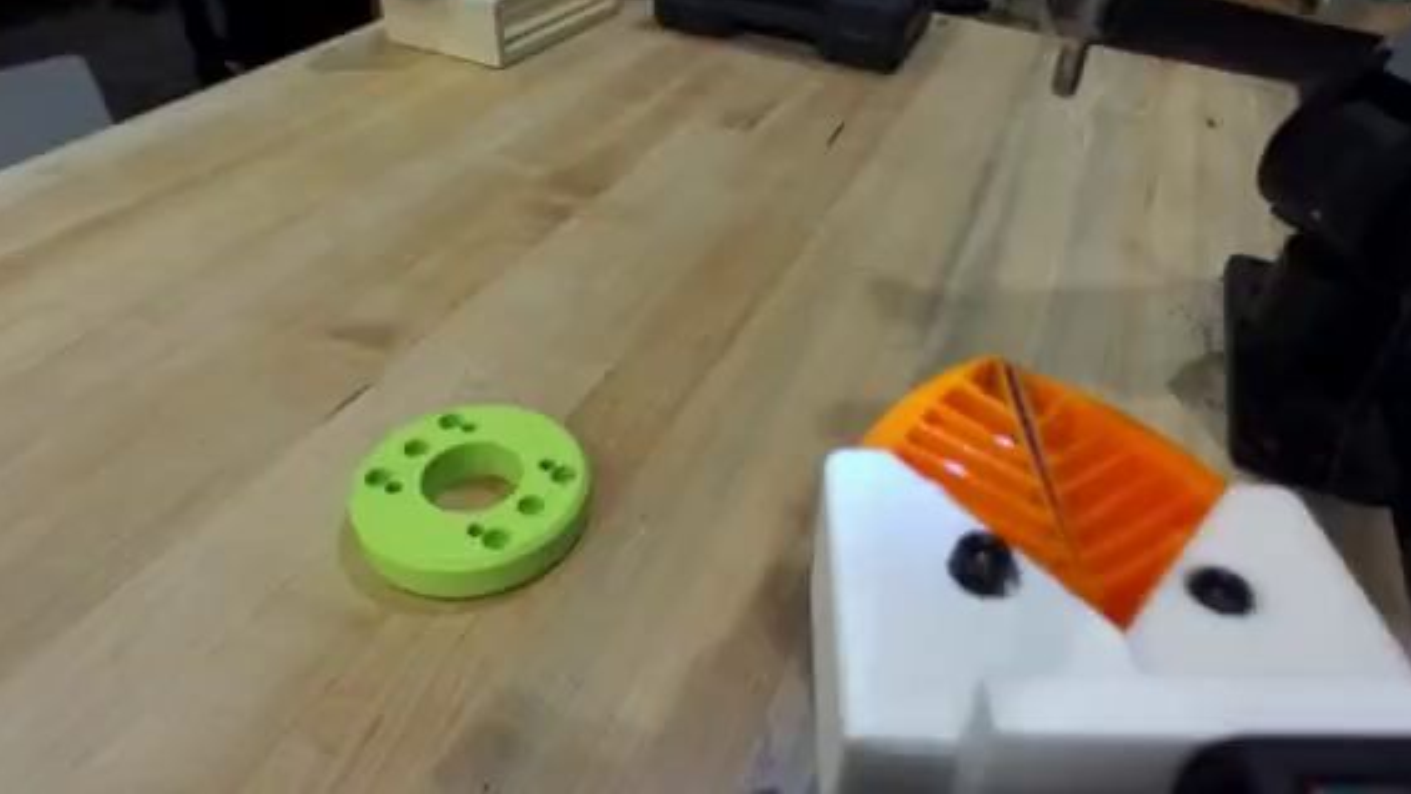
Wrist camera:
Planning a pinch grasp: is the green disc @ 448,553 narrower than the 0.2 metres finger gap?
Yes.
